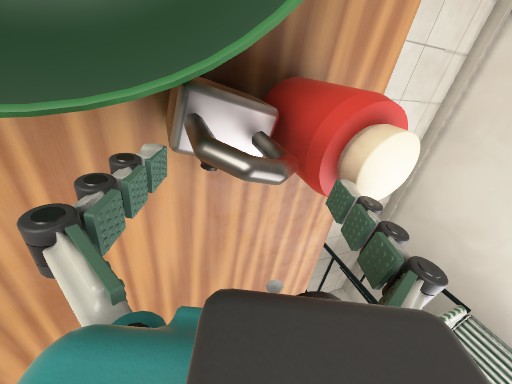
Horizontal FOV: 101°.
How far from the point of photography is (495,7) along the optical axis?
1.253 meters

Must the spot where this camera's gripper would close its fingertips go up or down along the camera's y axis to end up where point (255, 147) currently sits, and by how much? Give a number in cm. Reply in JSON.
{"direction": "up", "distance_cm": 2.9}

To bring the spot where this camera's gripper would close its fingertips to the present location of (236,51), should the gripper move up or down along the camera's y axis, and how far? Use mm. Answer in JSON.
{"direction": "up", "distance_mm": 63}

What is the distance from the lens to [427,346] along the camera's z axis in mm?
23

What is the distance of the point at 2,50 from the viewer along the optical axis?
11.1cm

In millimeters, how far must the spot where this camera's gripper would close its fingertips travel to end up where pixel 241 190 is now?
167

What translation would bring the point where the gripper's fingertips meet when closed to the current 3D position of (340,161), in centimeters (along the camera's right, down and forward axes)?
(6.9, -1.3, 1.9)

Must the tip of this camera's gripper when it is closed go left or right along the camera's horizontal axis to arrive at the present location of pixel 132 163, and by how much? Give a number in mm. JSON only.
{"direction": "left", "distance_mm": 61}

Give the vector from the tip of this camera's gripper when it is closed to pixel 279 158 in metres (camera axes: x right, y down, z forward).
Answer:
(0.017, -0.011, -0.012)

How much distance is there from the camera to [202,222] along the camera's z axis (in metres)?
0.321

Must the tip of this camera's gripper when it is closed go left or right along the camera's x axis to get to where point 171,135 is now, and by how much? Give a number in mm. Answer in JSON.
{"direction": "left", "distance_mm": 66}

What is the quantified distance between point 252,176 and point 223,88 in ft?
0.338

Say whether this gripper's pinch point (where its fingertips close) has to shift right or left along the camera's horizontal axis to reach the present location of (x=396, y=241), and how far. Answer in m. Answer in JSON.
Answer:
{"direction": "right", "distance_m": 0.070}

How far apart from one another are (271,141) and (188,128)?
65mm

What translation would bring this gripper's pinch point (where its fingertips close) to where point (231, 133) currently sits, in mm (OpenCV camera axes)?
(-19, -40, 34)

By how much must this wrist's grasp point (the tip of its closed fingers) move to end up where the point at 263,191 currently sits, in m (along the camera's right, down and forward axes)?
(0.014, 0.010, 0.183)

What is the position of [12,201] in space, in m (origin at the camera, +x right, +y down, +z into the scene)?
(-0.247, 0.010, 0.215)

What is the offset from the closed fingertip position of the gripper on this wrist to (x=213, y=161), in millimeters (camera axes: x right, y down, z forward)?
(-22, -6, -30)

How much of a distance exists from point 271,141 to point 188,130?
65 mm

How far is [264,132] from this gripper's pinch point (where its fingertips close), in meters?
0.064
